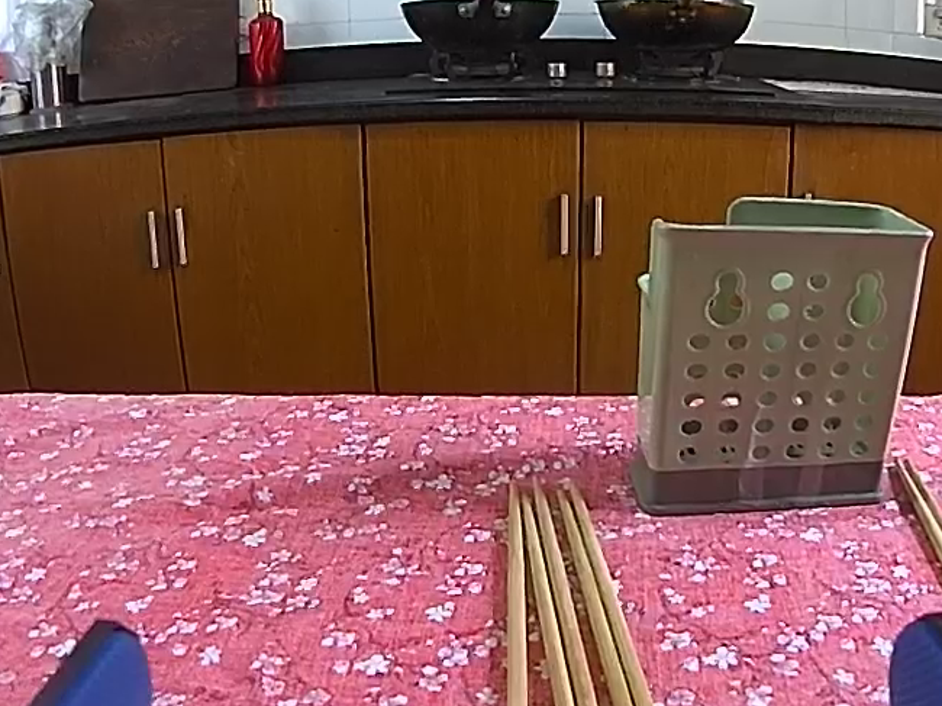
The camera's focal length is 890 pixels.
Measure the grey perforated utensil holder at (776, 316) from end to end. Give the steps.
Real span ≈ 15.0 cm
Edges: (777, 506), (787, 199)
Apparent span = √((787 - 777)² + (506 - 199)²) = 307 px
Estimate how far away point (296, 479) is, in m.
0.434
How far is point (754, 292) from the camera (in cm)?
37.4
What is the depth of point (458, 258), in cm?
151.9
